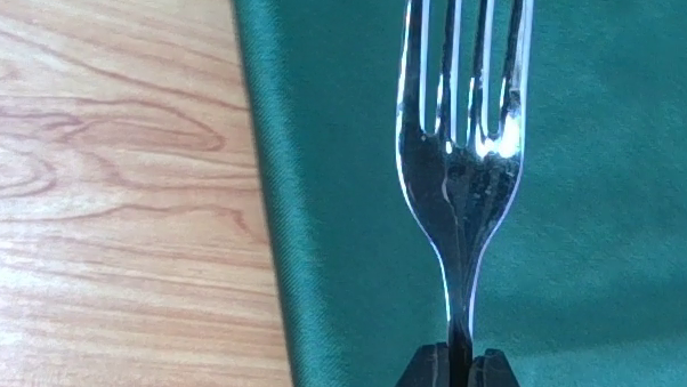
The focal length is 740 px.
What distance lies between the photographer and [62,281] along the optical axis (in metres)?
0.182

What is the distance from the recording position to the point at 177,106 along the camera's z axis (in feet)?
0.575

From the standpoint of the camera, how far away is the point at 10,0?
16.8 centimetres

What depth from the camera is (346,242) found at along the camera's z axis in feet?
0.596

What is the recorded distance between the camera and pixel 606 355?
19.5cm

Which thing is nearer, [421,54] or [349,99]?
[421,54]

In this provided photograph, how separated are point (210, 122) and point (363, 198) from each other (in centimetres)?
3.9

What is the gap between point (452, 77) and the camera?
0.130 meters

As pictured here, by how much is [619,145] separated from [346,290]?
7.8 cm

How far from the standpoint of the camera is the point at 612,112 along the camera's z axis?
0.180m

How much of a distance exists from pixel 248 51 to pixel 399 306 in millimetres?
70

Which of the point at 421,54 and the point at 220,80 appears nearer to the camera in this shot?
the point at 421,54

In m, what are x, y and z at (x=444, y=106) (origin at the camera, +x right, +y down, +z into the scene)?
(0.018, -0.015, 0.132)

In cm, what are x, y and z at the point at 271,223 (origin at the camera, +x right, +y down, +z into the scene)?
(-1.7, 0.8, 18.2)

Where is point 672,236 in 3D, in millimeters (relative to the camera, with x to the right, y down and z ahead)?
(89, 11, 188)

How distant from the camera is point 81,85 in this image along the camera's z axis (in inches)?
6.81

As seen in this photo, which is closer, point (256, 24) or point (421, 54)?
point (421, 54)

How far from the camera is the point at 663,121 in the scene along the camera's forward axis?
0.181 meters

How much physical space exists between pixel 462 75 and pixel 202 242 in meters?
0.080

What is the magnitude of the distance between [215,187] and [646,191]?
0.356 feet

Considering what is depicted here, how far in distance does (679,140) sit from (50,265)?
15.7cm
